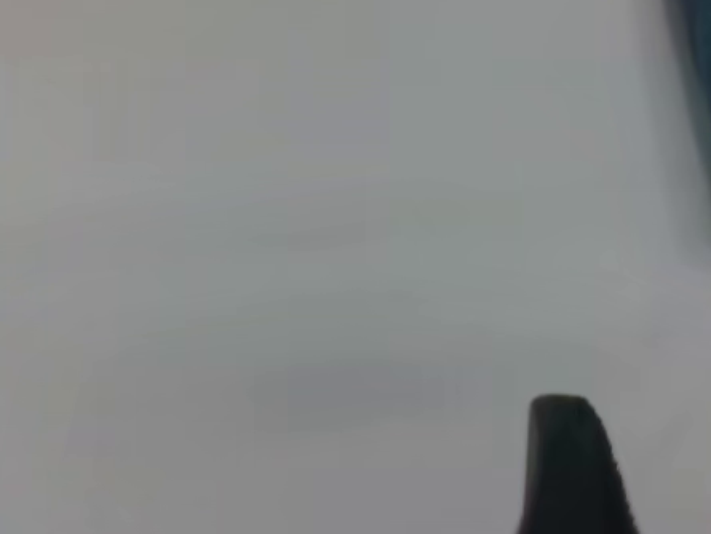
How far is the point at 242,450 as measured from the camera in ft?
1.429

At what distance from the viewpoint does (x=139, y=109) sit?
521mm

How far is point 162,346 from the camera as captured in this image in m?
0.458

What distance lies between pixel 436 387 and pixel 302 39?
216mm

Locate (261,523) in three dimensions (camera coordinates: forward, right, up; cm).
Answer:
(42.2, -4.0, -10.9)

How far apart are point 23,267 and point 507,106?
25.9 centimetres

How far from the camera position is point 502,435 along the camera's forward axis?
0.440 m

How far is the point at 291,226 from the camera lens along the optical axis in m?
0.487

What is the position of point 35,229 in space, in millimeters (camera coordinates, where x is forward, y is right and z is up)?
(488, -155, 18)

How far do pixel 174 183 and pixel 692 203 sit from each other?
26.4cm

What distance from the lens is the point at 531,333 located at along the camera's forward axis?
46.2cm

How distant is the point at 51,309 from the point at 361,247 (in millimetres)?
148

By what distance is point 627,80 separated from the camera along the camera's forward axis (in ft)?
1.746

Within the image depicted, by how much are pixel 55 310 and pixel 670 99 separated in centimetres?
33.6

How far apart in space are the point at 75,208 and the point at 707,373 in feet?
1.032

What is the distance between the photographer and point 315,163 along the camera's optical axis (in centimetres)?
50.4

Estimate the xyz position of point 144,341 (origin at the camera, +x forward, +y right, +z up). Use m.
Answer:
(0.459, -0.097, -0.034)

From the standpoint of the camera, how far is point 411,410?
1.456 feet
